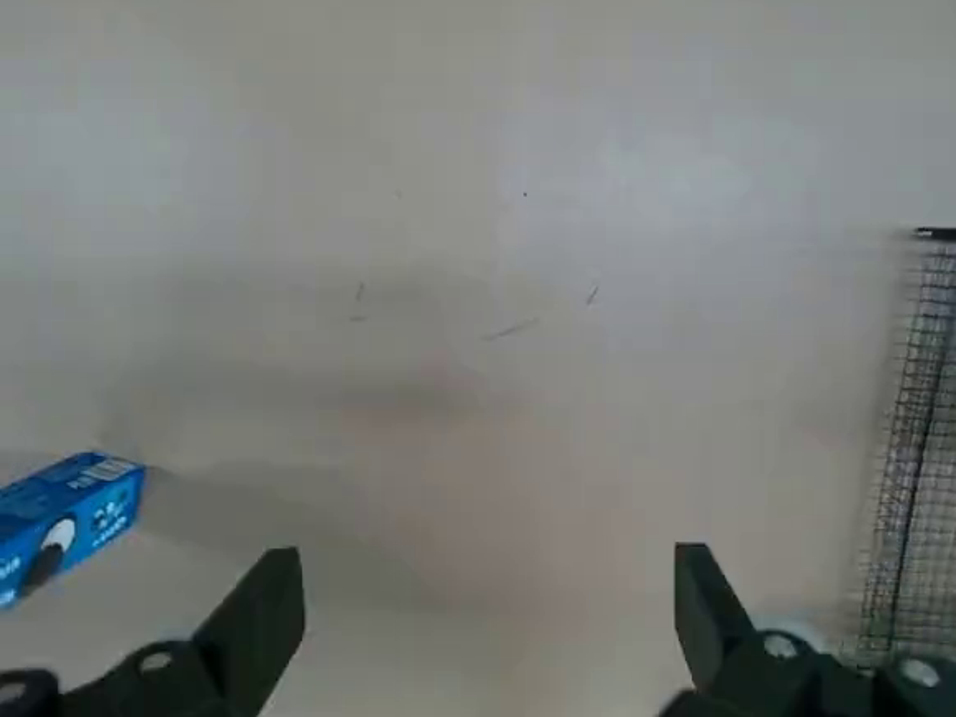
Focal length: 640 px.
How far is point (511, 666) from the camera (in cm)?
58.5
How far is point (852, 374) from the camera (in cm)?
54.2
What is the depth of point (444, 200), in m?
0.520
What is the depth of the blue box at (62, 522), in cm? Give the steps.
Real size ≈ 7.6 cm
Edge pixels: (33, 475), (84, 558)
Apparent size = sqrt((84 - 33)^2 + (558 - 475)^2) = 97 px
Depth = focal length * real size / apparent size = 640 * 7.6 / 97 = 50.1 cm
